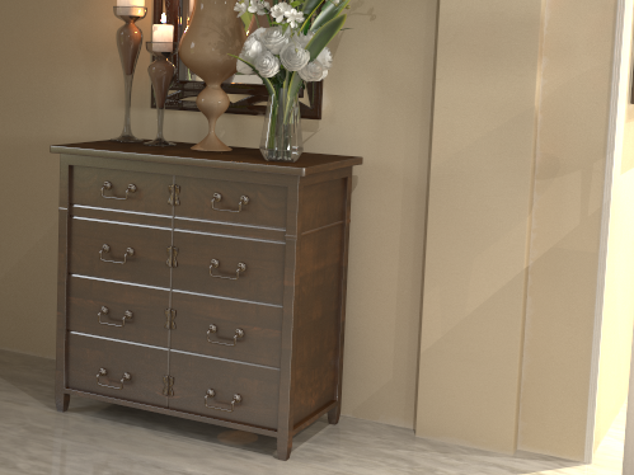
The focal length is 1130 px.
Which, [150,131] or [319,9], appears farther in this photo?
[150,131]

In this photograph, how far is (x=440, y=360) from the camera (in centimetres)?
331

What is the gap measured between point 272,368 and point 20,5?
5.35 feet

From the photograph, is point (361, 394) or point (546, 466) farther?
point (361, 394)

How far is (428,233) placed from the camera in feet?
10.7

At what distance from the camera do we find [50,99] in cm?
381

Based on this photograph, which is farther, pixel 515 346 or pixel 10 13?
pixel 10 13

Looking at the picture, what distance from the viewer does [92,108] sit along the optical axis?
12.3 feet

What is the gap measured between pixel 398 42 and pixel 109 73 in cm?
102

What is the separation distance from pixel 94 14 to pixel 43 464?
1.52 m

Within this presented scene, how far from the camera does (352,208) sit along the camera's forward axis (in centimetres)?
342

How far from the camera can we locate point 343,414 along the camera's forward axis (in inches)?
139

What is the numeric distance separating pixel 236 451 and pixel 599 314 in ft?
3.51

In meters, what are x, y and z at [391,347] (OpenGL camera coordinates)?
(0.22, -0.33, -3.43)

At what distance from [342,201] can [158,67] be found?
2.25 ft

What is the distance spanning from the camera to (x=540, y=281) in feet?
10.6

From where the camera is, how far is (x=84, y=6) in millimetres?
3705

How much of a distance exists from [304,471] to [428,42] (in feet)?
4.13

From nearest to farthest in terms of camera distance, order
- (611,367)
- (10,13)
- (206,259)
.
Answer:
1. (206,259)
2. (611,367)
3. (10,13)

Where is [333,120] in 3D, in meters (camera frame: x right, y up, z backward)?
(0.05, 0.36, -3.40)

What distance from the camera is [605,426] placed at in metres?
3.46

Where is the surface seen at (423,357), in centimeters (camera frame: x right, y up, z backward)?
(31, -35, -333)

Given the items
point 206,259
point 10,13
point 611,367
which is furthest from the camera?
point 10,13
